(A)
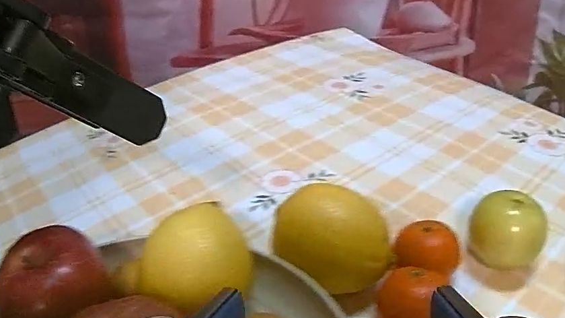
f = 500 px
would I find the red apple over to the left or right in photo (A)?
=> left
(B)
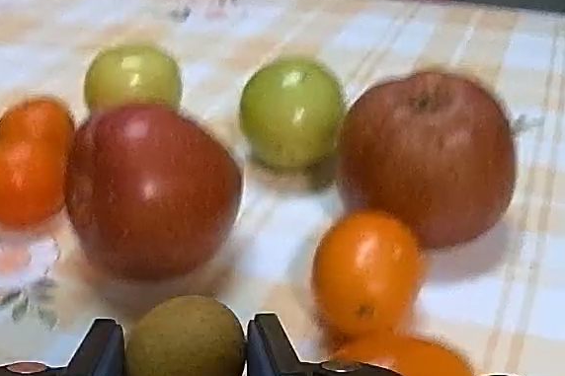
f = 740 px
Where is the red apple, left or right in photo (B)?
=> left
